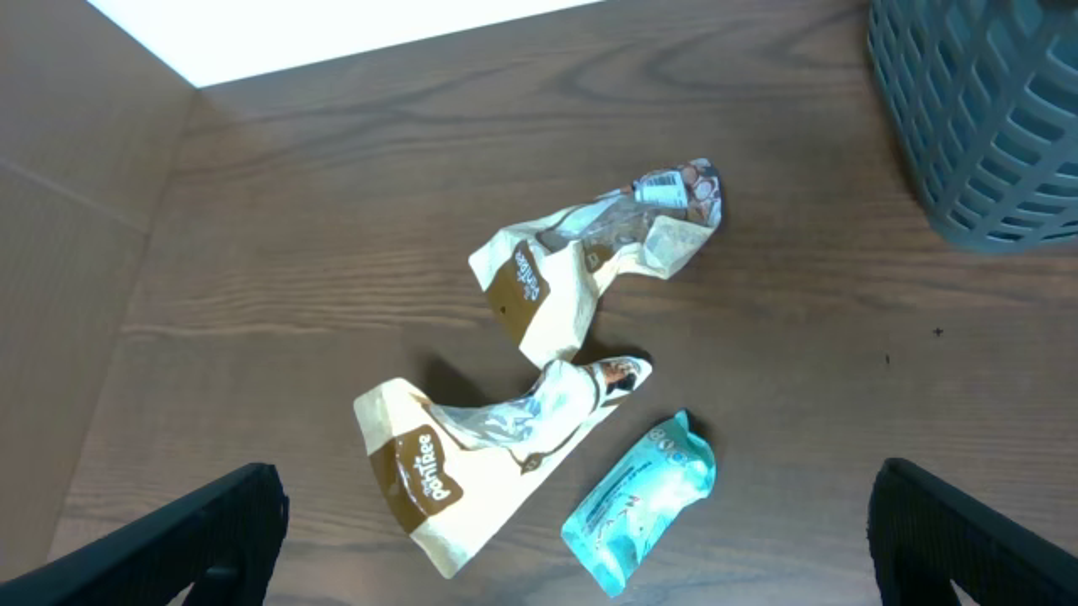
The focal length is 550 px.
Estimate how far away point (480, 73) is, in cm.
58.4
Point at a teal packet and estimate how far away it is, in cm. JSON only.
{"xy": [661, 478], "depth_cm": 35.2}
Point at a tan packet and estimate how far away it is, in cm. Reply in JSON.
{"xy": [548, 263], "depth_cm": 41.9}
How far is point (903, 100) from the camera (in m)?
0.358
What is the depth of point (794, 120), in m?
0.459
